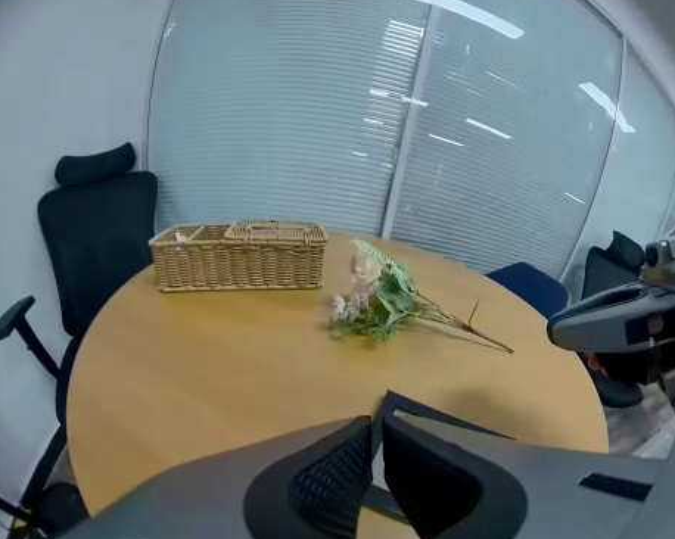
Distance of pixel (492,153) from the lens, in mm?
742 millimeters

Let me check the distance from pixel (492,153) to pixel (578,273). [mm]
948 millimeters

In this picture, how far from the camera is pixel (473,243), in mm?
890 millimeters

Say whether pixel (531,139) sits closer to the lens than pixel (232,429) does.
No

